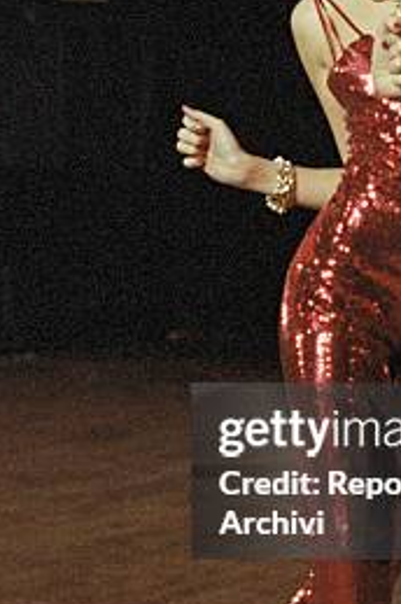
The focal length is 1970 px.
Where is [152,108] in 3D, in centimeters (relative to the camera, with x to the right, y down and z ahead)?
(-26, -106, 1081)

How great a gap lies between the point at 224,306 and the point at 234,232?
0.42 metres

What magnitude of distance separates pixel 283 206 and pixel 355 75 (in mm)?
256

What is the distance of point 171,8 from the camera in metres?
10.8

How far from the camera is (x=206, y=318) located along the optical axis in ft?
36.0

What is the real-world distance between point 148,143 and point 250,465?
860 cm

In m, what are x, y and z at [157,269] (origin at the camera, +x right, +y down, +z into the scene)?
(-0.23, -0.18, 10.66)

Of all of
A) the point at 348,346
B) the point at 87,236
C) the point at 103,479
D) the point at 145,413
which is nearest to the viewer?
the point at 348,346

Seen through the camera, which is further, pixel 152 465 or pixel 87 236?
pixel 87 236

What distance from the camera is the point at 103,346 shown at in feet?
33.6

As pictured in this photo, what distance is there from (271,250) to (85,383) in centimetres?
276

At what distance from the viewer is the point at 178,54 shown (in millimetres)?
10918

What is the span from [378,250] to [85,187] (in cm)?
802

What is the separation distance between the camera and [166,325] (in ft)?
35.2

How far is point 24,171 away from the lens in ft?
32.2

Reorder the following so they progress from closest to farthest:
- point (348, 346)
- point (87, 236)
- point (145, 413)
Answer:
1. point (348, 346)
2. point (145, 413)
3. point (87, 236)

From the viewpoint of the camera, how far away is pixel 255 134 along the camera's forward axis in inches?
439

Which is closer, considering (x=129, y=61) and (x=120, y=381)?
(x=120, y=381)

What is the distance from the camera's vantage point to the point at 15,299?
980cm

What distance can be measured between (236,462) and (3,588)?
201 centimetres

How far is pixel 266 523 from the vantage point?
232 centimetres

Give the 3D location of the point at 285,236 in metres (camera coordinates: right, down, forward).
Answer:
(0.48, -0.37, 11.05)
